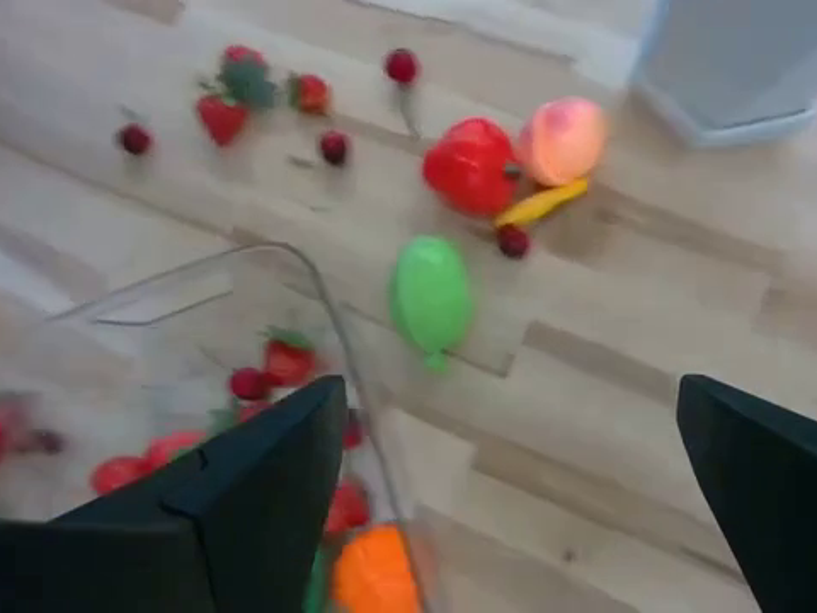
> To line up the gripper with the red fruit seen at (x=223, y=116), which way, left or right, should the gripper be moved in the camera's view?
Left
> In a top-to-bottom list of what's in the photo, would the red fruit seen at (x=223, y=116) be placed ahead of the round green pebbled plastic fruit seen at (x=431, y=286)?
Yes
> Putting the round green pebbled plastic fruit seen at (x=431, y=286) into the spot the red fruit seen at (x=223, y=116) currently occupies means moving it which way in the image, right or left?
Left
